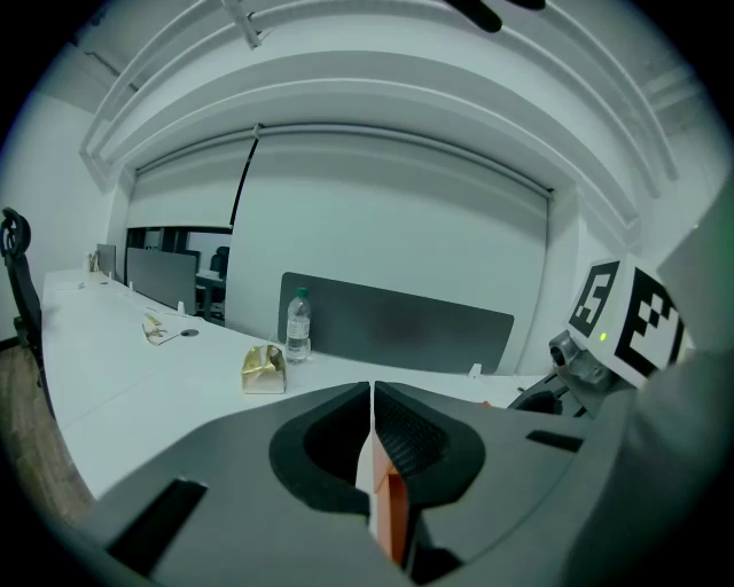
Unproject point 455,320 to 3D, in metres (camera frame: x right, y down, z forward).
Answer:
(0.268, 0.077, 0.513)

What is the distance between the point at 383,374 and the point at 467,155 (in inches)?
41.14

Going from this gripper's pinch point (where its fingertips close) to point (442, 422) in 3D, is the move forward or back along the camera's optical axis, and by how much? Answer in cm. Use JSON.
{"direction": "back", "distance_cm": 5.3}

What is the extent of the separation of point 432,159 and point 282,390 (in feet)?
3.477

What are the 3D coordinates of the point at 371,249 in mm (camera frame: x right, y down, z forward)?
(1, -205, 744)

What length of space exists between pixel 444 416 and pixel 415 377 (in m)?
0.509

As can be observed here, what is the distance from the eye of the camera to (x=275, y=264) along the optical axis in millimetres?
759

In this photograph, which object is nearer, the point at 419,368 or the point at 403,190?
the point at 419,368

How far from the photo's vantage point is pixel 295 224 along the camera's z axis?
735mm

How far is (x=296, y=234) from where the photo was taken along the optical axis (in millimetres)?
741

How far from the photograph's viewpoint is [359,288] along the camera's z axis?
1.634ft

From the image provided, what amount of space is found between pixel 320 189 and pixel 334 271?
0.390 metres

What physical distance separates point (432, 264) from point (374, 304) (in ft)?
1.304

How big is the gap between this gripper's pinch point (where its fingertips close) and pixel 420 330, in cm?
43.8

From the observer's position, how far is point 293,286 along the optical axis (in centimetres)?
49.5

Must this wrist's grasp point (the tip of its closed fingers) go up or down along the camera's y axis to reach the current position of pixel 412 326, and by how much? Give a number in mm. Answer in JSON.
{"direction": "down", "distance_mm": 39}

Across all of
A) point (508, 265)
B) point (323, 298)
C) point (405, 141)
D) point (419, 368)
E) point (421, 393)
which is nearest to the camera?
point (421, 393)

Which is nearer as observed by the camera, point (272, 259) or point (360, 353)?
point (360, 353)

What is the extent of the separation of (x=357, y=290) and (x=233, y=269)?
0.741m

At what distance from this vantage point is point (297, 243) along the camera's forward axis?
74.6 cm

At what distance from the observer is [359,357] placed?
21.31 inches

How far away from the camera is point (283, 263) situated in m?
0.758

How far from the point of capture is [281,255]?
753 mm

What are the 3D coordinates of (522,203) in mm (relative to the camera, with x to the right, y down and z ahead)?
(819, -503, 695)

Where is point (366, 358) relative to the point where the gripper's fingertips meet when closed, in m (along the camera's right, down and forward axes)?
(-0.022, 0.148, 0.432)

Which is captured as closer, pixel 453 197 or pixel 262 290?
pixel 453 197

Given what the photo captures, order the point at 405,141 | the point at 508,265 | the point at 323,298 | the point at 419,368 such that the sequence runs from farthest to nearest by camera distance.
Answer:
the point at 508,265 → the point at 405,141 → the point at 419,368 → the point at 323,298
